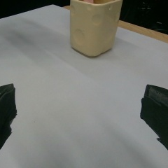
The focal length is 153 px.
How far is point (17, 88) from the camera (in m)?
0.269
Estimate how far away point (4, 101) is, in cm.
7.8
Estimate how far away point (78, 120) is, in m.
0.216
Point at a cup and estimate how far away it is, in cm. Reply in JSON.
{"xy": [94, 26], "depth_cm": 27.9}
